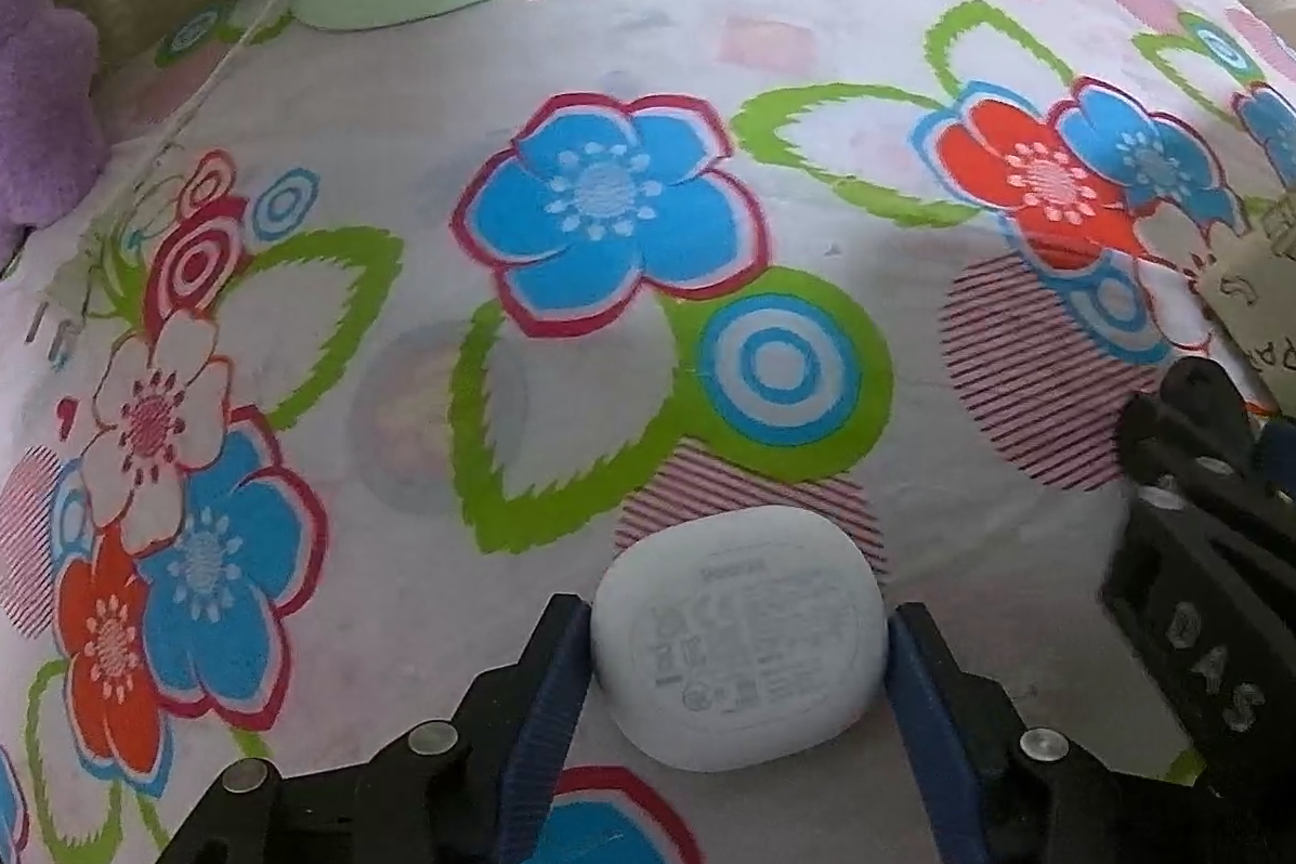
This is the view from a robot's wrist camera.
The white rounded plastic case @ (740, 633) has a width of 50mm.
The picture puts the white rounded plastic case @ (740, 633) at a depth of 106mm.
